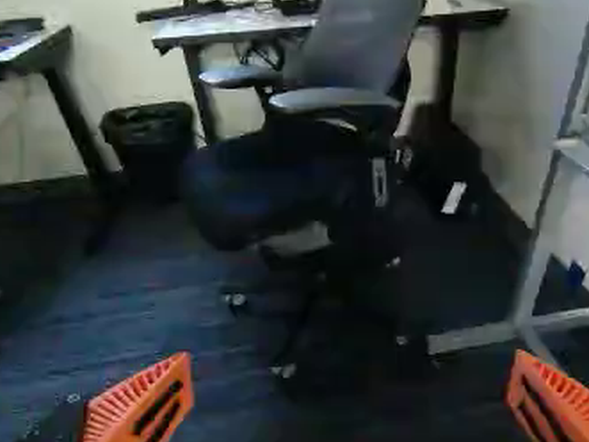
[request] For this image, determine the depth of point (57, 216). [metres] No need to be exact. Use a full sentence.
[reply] In camera coordinates, point (57, 216) has a depth of 2.1 m.
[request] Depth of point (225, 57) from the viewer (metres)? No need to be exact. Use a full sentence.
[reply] Point (225, 57) is at a depth of 2.0 m.
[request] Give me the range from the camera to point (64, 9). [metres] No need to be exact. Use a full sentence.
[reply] The depth of point (64, 9) is 1.9 m.
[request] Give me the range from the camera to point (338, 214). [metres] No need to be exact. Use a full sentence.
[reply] Point (338, 214) has a depth from the camera of 1.0 m.
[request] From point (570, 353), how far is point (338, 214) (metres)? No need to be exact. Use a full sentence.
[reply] From point (570, 353) to point (338, 214) it is 0.8 m.
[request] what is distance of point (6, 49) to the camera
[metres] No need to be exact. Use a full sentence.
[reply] The camera is separated from point (6, 49) by 1.6 m.
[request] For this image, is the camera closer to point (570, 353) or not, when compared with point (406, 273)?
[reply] yes
